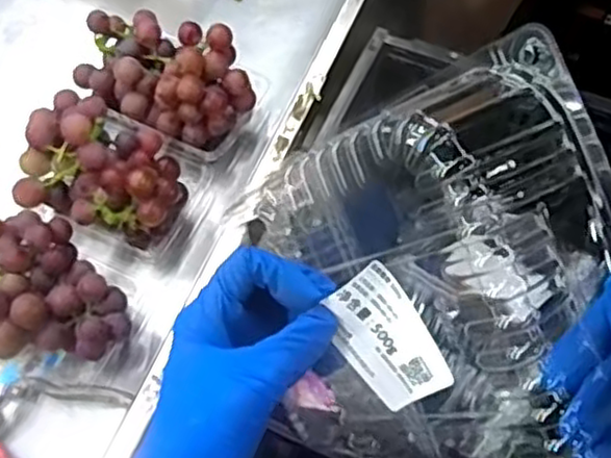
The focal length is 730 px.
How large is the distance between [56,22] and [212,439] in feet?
2.19

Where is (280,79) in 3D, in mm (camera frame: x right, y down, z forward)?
(-27, -153, 747)

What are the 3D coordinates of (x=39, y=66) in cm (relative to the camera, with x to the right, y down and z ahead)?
(-29.6, -18.0, 79.2)

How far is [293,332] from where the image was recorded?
29.5 cm

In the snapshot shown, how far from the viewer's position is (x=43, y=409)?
0.61 meters

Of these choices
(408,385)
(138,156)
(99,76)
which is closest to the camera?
(408,385)

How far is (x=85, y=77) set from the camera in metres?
0.72

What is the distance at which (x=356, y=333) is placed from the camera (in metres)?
0.31

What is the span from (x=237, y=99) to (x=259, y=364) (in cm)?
45.2

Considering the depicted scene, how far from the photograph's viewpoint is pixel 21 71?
0.79 meters

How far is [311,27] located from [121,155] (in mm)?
268

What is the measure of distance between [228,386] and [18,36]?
0.67m

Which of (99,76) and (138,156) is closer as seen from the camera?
(138,156)

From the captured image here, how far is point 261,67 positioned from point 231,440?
53.2 cm

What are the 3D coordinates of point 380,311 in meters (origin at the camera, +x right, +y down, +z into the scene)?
(0.031, 0.035, 0.308)

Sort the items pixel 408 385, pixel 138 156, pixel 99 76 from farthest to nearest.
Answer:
pixel 99 76 > pixel 138 156 > pixel 408 385

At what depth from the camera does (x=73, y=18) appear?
0.81 meters

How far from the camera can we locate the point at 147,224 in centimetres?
63.1

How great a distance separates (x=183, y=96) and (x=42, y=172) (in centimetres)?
15.0

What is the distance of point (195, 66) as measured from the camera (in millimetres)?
668

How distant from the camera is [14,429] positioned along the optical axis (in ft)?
1.97
